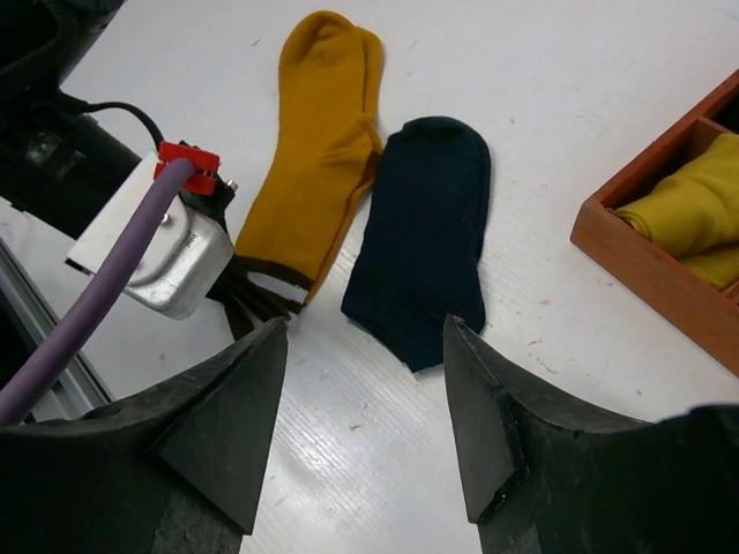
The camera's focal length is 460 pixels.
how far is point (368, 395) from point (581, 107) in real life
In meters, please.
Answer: 0.262 meters
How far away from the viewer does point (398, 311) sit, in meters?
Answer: 0.298 meters
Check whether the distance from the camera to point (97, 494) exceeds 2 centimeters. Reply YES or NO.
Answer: YES
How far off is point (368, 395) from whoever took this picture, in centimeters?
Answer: 29.3 centimeters
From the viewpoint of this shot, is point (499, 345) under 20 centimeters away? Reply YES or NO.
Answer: NO
